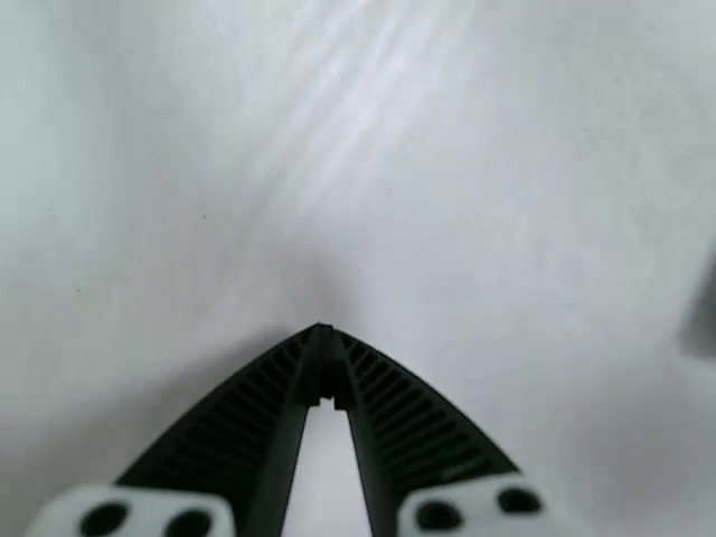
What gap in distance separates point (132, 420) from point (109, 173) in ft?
0.223

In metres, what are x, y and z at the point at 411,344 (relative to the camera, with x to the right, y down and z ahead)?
(0.014, 0.021, 0.139)

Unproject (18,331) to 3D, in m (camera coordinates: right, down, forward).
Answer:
(-0.092, 0.017, 0.137)

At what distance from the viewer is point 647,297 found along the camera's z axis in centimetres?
14.2

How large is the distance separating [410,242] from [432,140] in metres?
0.031

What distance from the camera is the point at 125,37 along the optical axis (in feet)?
0.484

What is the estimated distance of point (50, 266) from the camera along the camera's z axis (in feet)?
0.456

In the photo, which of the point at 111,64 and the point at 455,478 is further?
the point at 111,64

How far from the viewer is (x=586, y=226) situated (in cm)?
14.4

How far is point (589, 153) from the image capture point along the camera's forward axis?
0.147 m

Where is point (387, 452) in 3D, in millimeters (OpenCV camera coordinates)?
(5, 32, 86)

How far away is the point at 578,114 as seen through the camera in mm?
149

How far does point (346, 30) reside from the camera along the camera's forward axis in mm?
150

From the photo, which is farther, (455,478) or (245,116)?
(245,116)

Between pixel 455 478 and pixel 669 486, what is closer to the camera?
pixel 455 478

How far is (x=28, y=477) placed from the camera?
0.133 meters

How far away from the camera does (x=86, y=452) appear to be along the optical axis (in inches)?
5.27

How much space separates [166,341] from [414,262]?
2.81 inches

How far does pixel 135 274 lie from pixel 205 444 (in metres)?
0.069

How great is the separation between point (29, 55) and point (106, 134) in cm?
3.4

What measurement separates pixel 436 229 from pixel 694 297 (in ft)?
0.245
